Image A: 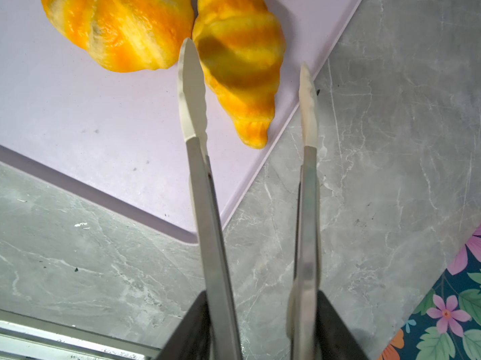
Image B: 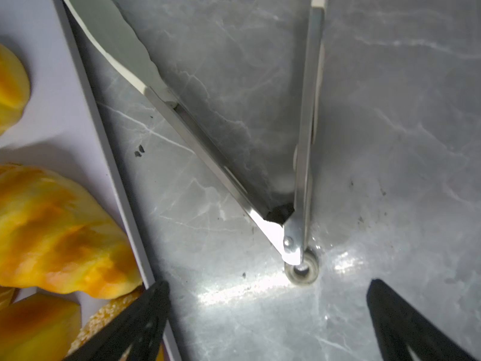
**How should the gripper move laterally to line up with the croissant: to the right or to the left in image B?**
left

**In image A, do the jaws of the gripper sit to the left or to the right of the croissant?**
right

